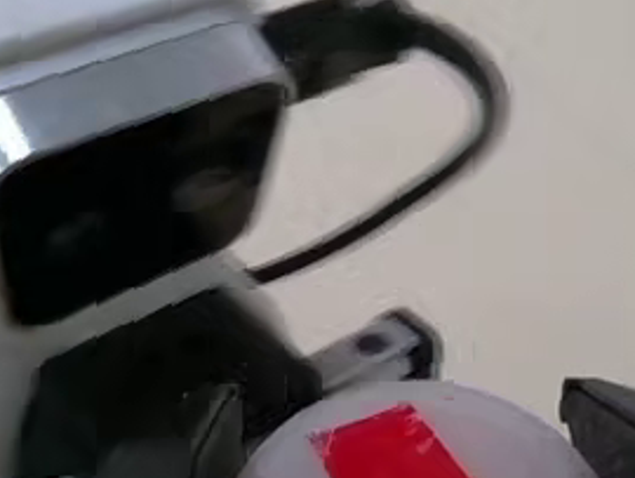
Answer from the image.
(1) Which is at a greater distance from the camera, pixel (231,17) or pixel (384,8)? Answer in JSON.
Solution: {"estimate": "pixel (384,8)"}
(2) Which is at a greater distance from the camera, pixel (443,396) or pixel (194,31)? Answer in JSON.
Solution: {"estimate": "pixel (194,31)"}
(3) Which is at a greater distance from the camera, pixel (90,93) or pixel (330,373)? Answer in JSON.
Solution: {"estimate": "pixel (330,373)"}
(4) Give me the depth of pixel (36,17). Answer in centimetres. Answer in JSON.
Solution: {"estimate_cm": 11.2}
